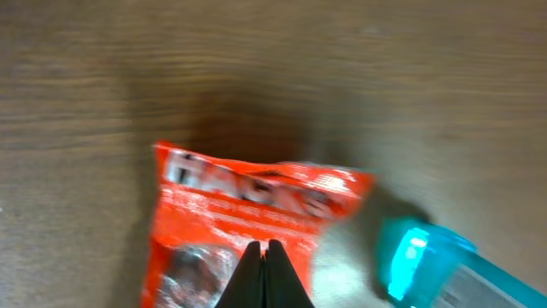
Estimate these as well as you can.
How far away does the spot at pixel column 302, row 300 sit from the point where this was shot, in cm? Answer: 6.4 cm
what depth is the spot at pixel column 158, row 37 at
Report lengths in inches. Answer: 6.6 in
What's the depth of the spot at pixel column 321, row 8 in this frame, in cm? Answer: 18.6 cm
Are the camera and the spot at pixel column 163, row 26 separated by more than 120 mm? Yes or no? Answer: Yes
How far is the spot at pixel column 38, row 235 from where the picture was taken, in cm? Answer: 17.4 cm
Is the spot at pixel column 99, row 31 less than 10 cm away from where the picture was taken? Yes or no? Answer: No
